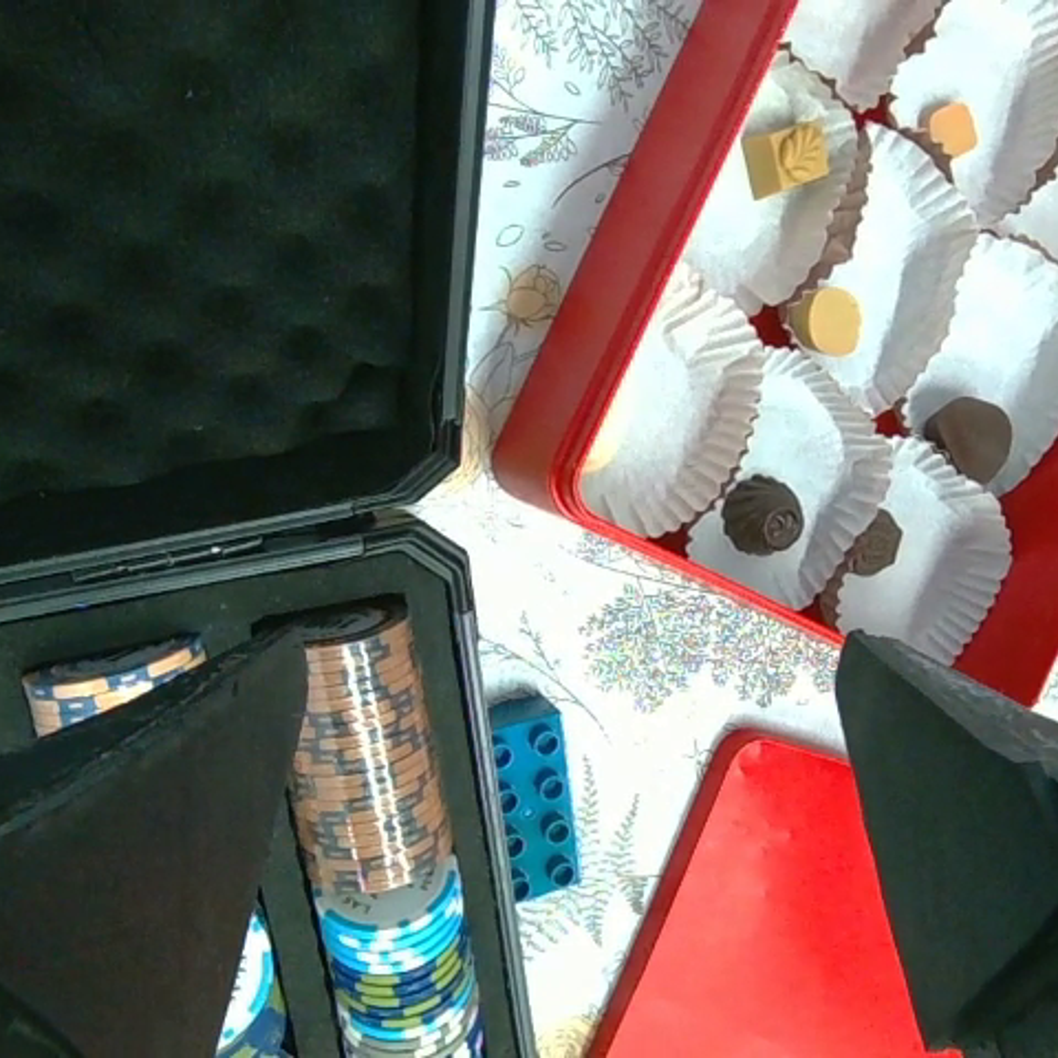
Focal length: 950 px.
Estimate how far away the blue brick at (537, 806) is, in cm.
32.5
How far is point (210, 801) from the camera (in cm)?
11.1
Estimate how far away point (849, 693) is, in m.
0.145
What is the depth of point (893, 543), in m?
0.354
